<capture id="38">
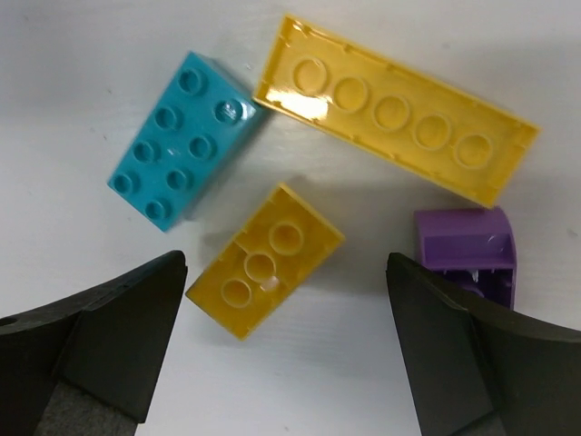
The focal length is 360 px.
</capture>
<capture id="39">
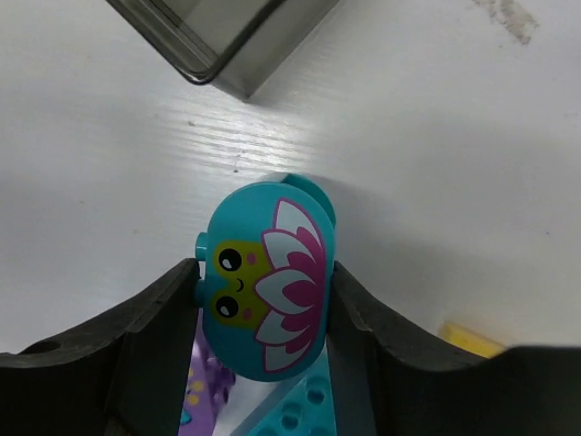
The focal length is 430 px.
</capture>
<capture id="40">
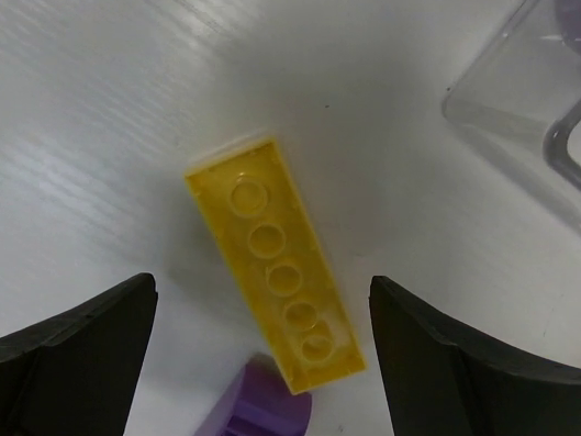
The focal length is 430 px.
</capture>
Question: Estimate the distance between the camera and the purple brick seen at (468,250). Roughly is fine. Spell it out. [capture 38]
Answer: Twelve centimetres.

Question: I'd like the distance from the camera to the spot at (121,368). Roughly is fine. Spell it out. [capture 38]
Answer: Ten centimetres.

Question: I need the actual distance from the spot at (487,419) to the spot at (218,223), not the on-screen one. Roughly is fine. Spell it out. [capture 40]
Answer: Ten centimetres.

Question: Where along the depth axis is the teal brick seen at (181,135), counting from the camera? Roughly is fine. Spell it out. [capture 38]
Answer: Thirteen centimetres.

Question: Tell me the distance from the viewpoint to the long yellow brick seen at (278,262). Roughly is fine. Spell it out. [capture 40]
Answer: Fifteen centimetres.

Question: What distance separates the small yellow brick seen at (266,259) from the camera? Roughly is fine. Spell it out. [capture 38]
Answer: Fourteen centimetres.

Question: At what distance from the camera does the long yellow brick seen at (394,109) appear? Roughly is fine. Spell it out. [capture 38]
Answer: Thirteen centimetres.

